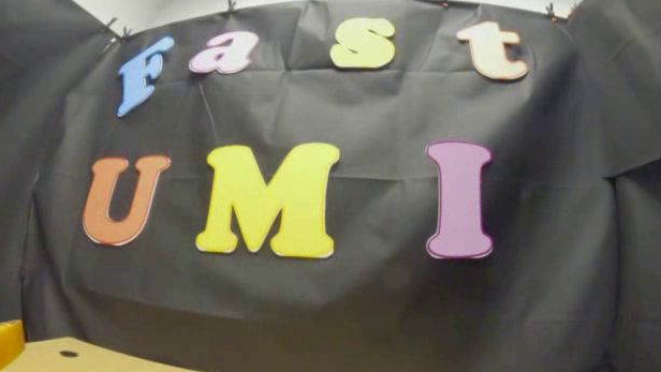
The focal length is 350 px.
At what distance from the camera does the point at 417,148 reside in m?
0.783

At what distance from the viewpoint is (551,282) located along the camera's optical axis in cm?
60.1

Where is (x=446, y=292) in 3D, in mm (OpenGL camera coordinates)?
(236, -244, -643)

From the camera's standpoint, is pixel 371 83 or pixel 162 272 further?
pixel 371 83

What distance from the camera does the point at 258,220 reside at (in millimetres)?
776

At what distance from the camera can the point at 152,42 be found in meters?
1.213

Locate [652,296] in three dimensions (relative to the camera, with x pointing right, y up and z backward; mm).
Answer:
(645, -225, -429)

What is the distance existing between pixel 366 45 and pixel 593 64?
700 mm

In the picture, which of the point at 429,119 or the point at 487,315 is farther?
the point at 429,119

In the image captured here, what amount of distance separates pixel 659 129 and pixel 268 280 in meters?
0.968

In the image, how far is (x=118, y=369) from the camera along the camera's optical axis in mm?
583

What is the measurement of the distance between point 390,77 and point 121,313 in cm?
101.5

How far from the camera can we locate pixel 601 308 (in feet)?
1.771

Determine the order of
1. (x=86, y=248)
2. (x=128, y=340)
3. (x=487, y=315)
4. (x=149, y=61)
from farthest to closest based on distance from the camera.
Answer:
1. (x=149, y=61)
2. (x=86, y=248)
3. (x=128, y=340)
4. (x=487, y=315)

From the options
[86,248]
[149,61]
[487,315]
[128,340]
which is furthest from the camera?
[149,61]

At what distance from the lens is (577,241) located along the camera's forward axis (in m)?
0.615

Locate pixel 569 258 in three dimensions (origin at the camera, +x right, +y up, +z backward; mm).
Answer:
(520, -166, -607)

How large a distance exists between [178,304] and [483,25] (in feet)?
4.184

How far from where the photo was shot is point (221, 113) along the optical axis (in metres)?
0.939

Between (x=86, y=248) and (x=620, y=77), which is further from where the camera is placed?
(x=86, y=248)

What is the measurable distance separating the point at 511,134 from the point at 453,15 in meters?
0.583

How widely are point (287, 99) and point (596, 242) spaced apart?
88.8 cm

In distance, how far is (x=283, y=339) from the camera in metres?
0.662
